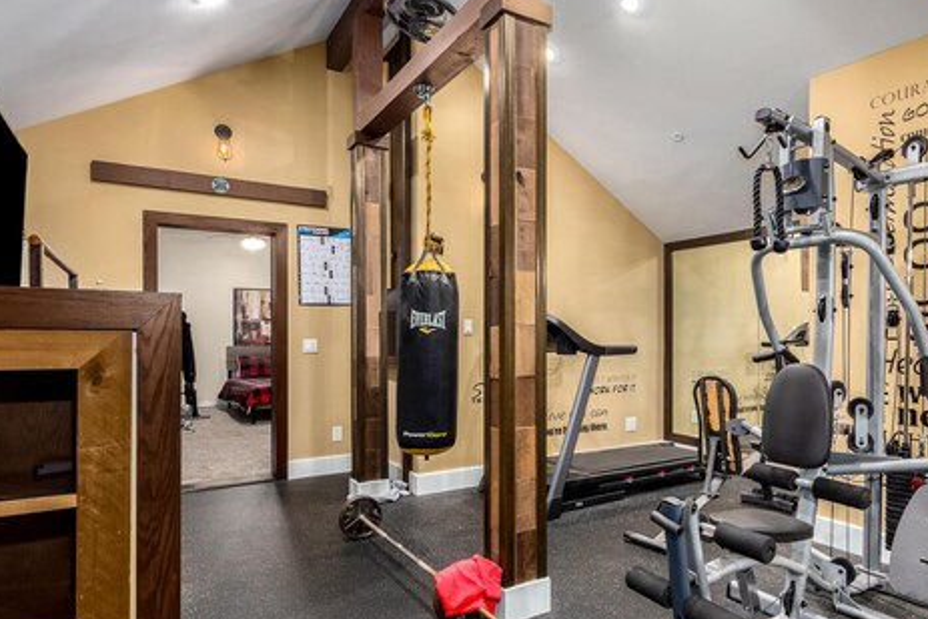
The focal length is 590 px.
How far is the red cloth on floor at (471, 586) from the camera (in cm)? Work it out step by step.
Edges: (433, 585), (502, 586)
Actual span ≈ 28.0 cm
Span in pixels = √((502 - 433)² + (586 - 585)²) = 69 px
Depth = focal length × actual span / span in pixels = 590 × 28.0 / 69 = 239.4 cm
